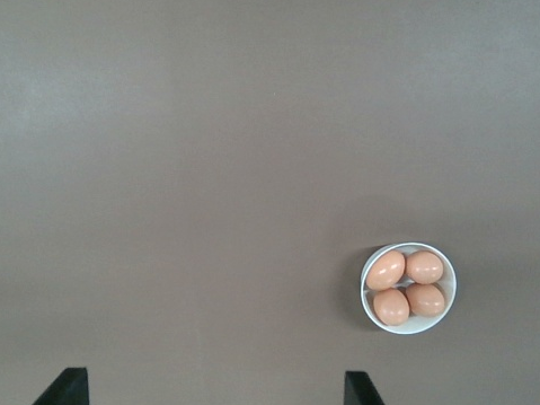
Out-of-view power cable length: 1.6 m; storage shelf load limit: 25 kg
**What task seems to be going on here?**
The gripper may be about to pick up the bowl or one of the eggs in it, though nothing is being held yet.

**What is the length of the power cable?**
The power cable is 1.6 m long.

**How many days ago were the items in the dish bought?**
The photo can't tell me when they were bought.

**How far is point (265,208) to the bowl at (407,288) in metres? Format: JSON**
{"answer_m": 0.211}

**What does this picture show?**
A white bowl holding four brown eggs sits on a plain grey-brown surface, with the two dark fingers of a gripper visible at the bottom edge.

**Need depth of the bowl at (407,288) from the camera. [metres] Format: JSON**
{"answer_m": 0.568}

